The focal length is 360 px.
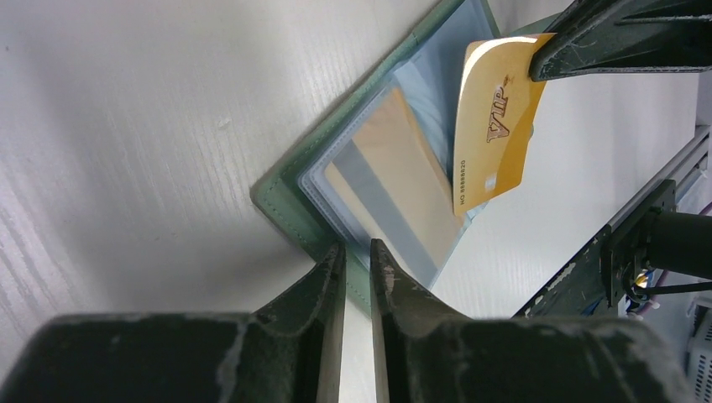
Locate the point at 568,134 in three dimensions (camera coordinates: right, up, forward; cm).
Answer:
(15.6, 5.1, 27.2)

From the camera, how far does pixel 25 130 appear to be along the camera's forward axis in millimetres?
91

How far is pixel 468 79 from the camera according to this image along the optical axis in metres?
0.155

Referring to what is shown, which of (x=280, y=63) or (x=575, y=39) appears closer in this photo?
(x=280, y=63)

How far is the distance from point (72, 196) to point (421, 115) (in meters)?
0.129

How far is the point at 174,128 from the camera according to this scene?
0.111 m

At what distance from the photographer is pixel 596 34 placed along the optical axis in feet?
0.500

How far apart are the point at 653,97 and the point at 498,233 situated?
29.6cm

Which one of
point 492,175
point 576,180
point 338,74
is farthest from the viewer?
point 576,180

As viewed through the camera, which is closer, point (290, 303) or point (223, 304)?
point (290, 303)

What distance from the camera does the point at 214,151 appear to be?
11.9 centimetres

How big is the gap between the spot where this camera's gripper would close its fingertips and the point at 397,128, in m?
0.053

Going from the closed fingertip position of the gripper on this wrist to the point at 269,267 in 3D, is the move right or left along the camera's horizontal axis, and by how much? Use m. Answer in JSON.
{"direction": "left", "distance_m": 0.033}

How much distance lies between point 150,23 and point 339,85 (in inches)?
2.63

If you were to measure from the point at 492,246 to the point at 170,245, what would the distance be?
0.183 metres

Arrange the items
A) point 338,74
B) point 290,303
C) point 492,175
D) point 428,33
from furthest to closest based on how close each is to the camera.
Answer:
point 492,175 → point 428,33 → point 338,74 → point 290,303

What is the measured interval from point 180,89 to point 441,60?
4.42 inches

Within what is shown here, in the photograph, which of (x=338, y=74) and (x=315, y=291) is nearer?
(x=315, y=291)

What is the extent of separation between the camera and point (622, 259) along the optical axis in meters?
0.353

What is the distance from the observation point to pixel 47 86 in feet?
0.303

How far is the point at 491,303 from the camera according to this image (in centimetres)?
23.6

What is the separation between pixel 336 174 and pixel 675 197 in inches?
19.89

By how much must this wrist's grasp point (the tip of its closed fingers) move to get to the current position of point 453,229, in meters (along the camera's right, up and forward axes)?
(0.050, 0.005, 0.041)

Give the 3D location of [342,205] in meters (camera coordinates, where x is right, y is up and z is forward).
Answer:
(-0.008, -0.001, 0.143)

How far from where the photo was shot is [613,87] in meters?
0.312

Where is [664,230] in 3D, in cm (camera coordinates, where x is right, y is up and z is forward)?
(30.6, -2.8, 36.2)

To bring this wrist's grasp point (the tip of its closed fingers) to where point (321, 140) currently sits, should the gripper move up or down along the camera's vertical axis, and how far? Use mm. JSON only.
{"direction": "up", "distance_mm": 43}
